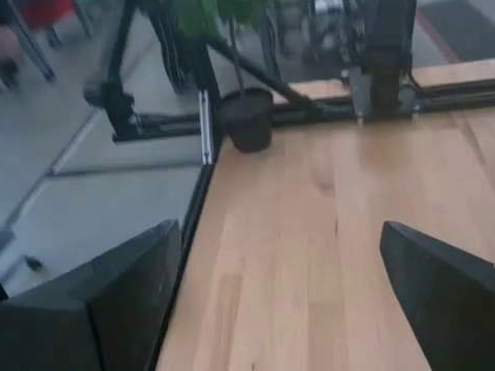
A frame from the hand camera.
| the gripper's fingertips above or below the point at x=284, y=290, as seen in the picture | above |
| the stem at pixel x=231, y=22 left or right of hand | left |
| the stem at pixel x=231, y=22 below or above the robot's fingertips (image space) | above |
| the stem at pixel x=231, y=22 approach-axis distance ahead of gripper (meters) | 0.431 |
